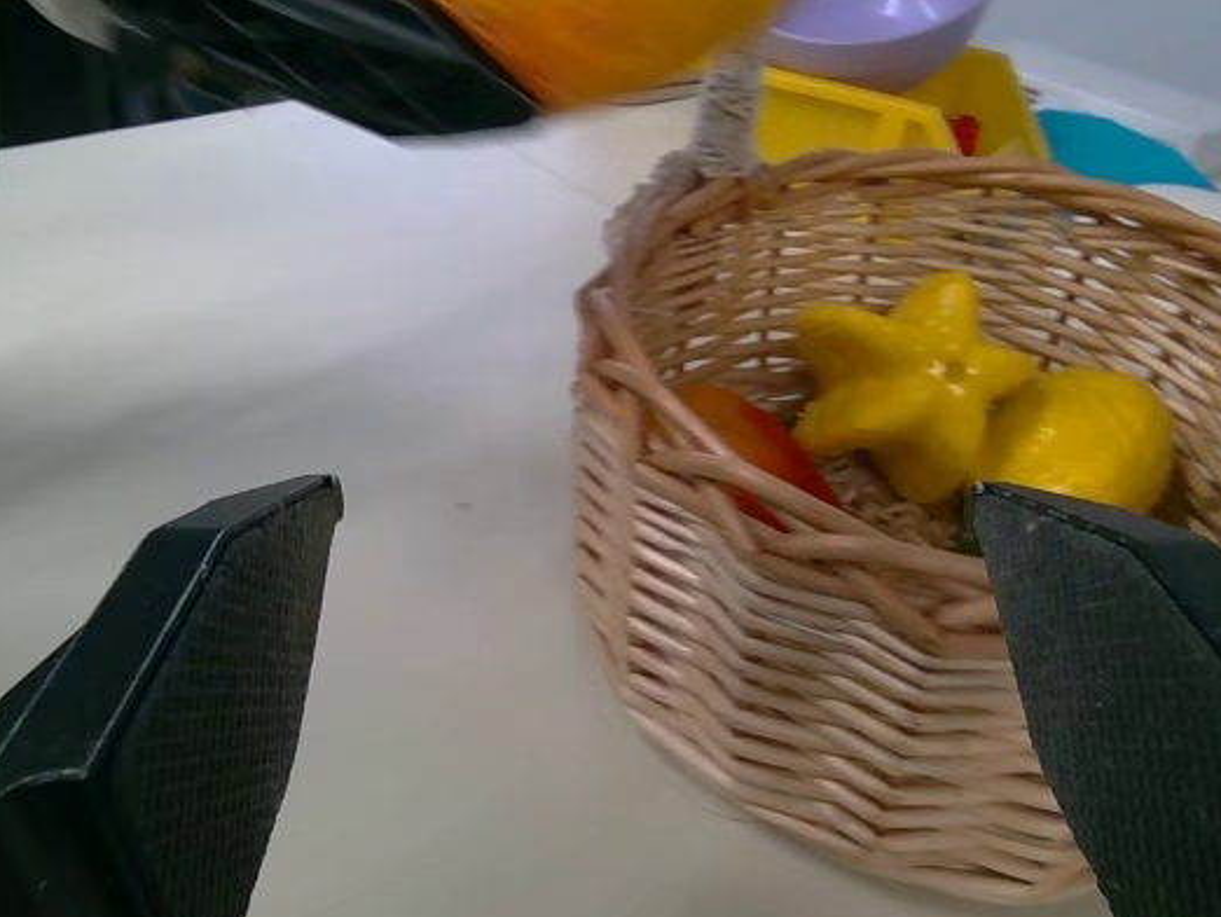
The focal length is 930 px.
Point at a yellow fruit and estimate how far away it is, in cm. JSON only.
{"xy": [1086, 431], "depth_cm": 26.9}
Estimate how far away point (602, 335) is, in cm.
21.6
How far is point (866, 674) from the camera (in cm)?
18.1
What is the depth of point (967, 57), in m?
0.50
